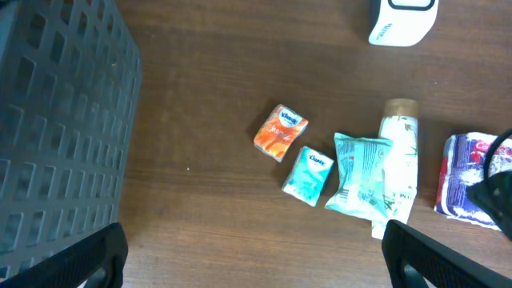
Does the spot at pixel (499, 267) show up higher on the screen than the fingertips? No.
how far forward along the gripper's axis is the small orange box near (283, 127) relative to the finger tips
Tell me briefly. 296 millimetres ahead.
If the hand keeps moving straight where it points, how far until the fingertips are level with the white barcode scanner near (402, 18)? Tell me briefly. Looks like 378 millimetres.
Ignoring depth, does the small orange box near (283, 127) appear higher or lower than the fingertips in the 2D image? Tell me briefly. The small orange box near (283, 127) is higher in the 2D image.
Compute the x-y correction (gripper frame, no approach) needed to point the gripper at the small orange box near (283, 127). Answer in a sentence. Shift 40 millimetres right and 79 millimetres down.
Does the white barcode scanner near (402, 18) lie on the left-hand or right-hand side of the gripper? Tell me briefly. Right.
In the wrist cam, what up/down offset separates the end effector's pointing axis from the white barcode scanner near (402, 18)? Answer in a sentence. Nudge it 72 millimetres up.
